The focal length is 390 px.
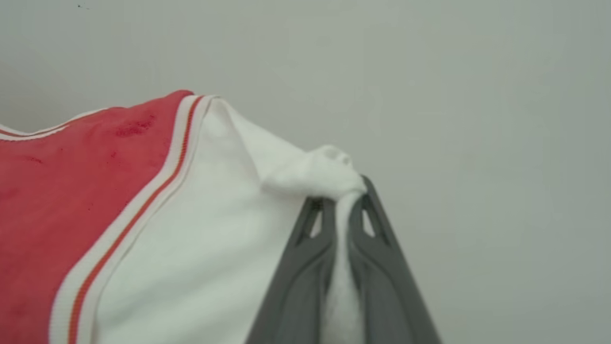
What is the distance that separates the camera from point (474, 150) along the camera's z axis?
32.1 centimetres

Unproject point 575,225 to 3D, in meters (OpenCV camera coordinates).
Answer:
(0.233, 0.046, 0.314)

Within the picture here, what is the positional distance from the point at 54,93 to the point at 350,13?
269 mm

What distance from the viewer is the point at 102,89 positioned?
0.35 m

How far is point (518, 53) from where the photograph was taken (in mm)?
293

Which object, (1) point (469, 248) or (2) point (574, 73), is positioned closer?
(2) point (574, 73)

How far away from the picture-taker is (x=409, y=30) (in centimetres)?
30.7

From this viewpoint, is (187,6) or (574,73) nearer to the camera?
(574,73)

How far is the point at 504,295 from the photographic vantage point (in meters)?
0.34

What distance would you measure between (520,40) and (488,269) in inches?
7.85

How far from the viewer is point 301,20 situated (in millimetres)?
321

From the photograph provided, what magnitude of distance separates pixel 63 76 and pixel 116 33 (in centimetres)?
6.1

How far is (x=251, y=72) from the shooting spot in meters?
0.33

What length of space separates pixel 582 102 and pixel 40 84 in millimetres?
464

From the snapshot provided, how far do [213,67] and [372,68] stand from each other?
0.13 meters

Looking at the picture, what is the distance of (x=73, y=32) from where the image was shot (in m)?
0.35

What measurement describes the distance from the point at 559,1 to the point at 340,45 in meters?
0.17

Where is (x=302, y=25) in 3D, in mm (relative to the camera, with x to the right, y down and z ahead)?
(-2, -123, 322)

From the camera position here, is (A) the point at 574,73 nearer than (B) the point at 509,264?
Yes

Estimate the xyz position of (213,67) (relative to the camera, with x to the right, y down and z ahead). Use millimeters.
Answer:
(-77, -88, 332)

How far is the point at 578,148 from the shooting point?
29.9 centimetres
